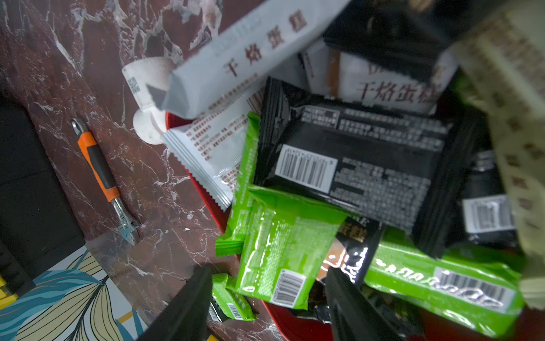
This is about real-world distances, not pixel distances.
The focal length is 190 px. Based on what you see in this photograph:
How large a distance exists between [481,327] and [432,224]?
2.84 inches

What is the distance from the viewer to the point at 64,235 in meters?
0.438

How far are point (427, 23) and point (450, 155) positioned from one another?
0.158 ft

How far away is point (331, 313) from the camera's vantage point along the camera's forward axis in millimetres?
89

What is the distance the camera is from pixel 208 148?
0.112 meters

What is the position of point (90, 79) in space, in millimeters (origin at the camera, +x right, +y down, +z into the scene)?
(-207, -96, 224)

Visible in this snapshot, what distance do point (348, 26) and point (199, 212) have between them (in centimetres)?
22.2

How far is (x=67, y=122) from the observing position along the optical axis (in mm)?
290

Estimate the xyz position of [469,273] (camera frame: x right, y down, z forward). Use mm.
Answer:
(96, 47, 92)

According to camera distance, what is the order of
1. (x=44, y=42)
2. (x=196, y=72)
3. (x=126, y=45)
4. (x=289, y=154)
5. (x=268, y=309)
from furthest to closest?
(x=44, y=42) → (x=126, y=45) → (x=268, y=309) → (x=289, y=154) → (x=196, y=72)

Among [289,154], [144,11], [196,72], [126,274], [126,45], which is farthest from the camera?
[126,274]

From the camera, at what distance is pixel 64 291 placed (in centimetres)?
50.7

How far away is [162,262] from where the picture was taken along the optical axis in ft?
1.107

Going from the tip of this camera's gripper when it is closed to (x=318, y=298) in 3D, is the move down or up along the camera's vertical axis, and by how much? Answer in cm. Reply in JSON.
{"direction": "down", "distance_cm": 3.8}

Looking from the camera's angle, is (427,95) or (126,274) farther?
(126,274)

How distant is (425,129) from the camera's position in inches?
2.79

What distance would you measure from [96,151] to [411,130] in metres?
0.357

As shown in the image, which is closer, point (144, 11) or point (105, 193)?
point (144, 11)

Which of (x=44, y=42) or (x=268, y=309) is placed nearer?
(x=268, y=309)

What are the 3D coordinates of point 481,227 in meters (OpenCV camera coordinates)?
(0.091, 0.024, 0.081)

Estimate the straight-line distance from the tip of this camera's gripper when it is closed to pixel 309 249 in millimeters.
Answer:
24

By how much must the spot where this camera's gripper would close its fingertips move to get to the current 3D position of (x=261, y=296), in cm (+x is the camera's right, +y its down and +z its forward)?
(-0.4, 2.1, 1.9)

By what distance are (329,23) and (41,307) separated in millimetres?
794

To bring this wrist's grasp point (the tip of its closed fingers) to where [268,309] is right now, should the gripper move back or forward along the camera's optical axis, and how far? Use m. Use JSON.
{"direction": "forward", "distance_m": 0.043}

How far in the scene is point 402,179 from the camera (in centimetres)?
7.5

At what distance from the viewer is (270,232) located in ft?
0.319

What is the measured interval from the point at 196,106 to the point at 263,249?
0.073m
